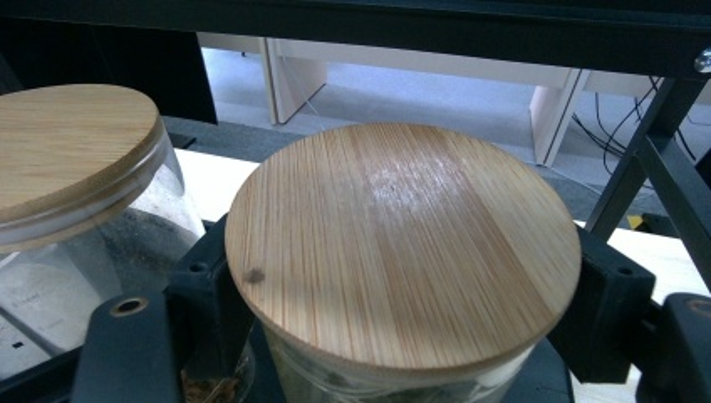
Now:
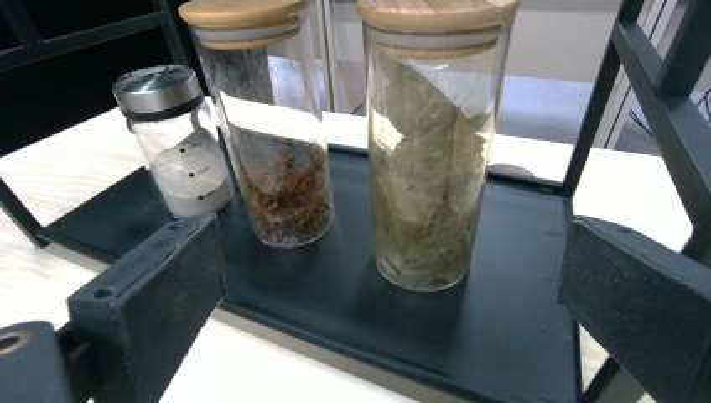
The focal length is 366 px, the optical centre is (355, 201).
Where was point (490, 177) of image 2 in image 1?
hidden
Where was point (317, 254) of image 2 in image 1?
out of view
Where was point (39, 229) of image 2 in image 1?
out of view
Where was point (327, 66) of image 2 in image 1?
[267, 60]
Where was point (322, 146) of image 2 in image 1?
hidden
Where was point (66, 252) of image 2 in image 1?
out of view
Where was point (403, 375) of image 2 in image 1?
out of view
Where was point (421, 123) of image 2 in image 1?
out of view
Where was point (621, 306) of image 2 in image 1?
on the gripper
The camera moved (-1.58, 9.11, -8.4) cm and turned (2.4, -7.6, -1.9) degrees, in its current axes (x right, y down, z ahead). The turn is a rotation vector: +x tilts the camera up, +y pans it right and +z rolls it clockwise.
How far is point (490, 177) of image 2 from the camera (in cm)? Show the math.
Same point in image 1: hidden, so can't triangulate
Depth ≈ 31.7 cm
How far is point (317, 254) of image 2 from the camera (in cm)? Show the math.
Same point in image 1: out of view, so can't triangulate
Depth ≈ 26.1 cm
